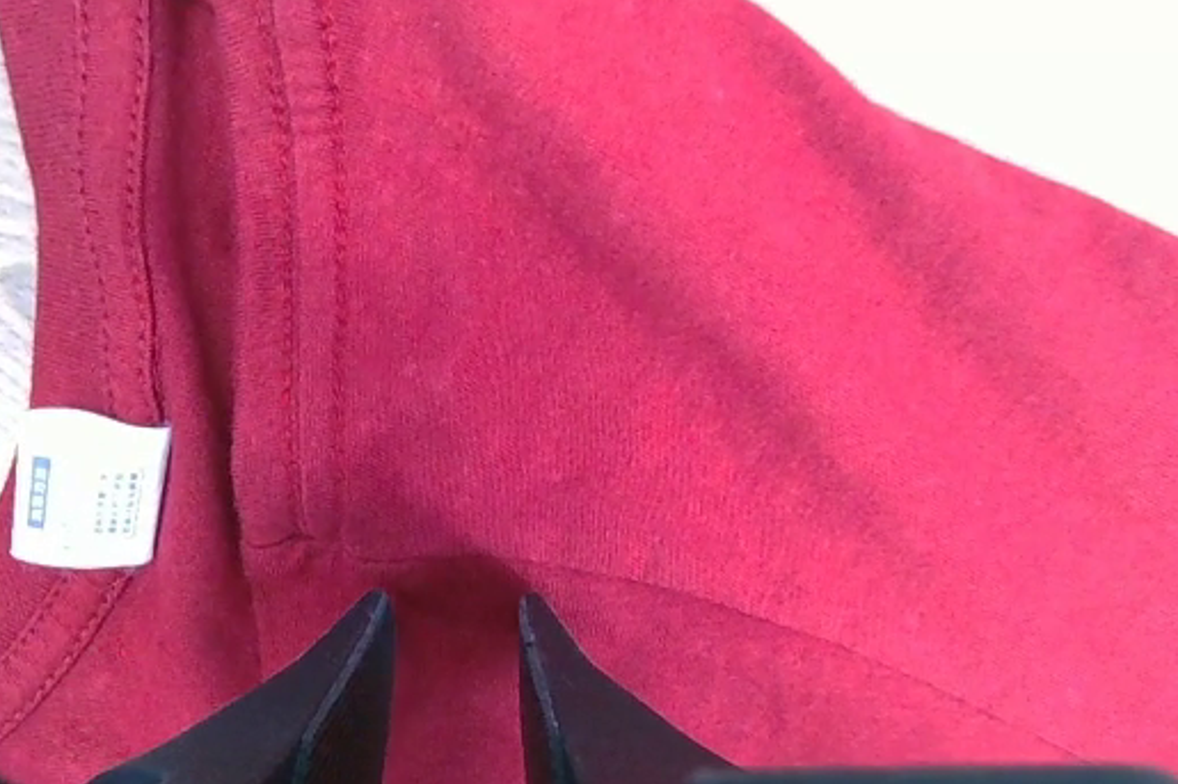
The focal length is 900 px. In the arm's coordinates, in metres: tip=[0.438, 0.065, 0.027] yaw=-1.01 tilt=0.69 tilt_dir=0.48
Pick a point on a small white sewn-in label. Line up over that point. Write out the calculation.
Small white sewn-in label: at (88, 469)
Going straight down, the gripper lands at: (450, 612)
Offset right in the image ≈ -0.056 m
Offset up in the image ≈ 0.026 m
Image right, in the arm's axes = (cos(yaw), sin(yaw)) = (cos(-1.01), sin(-1.01)) = (0.532, -0.847)
Image up, in the arm's axes = (-sin(yaw), cos(yaw)) = (0.847, 0.532)
Move = offset right × image right + offset up × image up = -0.056 × (0.532, -0.847) + 0.026 × (0.847, 0.532) = (-0.008, 0.061) m
New position = tip + move = (0.438, 0.065) + (-0.008, 0.061) = (0.430, 0.126) m
Length of the move = √((-0.008)² + 0.061²) = 0.062 m
Lined up to begin with (within 0.02 m)? 0.062 ≥ 0.02, so no
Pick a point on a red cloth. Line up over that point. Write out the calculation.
Red cloth: at (511, 273)
Going straight down, the gripper lands at: (450, 612)
Offset right in the image ≈ 0.011 m
Offset up in the image ≈ 0.055 m
Image right, in the arm's axes = (cos(yaw), sin(yaw)) = (cos(-1.01), sin(-1.01)) = (0.532, -0.847)
Image up, in the arm's axes = (-sin(yaw), cos(yaw)) = (0.847, 0.532)
Move = offset right × image right + offset up × image up = 0.011 × (0.532, -0.847) + 0.055 × (0.847, 0.532) = (0.052, 0.020) m
New position = tip + move = (0.438, 0.065) + (0.052, 0.020) = (0.490, 0.085) m
Length of the move = √(0.052² + 0.020²) = 0.056 m
Lined up to begin with (within 0.02 m)? 0.056 ≥ 0.02, so no
